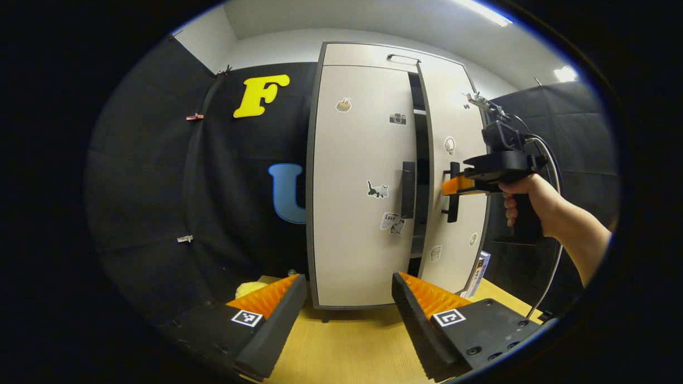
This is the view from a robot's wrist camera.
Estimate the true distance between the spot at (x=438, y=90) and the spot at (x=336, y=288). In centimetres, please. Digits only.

69

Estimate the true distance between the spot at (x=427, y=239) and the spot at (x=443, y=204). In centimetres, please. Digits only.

10

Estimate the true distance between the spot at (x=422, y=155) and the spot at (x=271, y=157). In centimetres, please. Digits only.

67

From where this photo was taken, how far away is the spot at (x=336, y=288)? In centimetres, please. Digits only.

45

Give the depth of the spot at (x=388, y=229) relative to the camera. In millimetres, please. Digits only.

436

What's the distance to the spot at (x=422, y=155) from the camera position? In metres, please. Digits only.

0.42

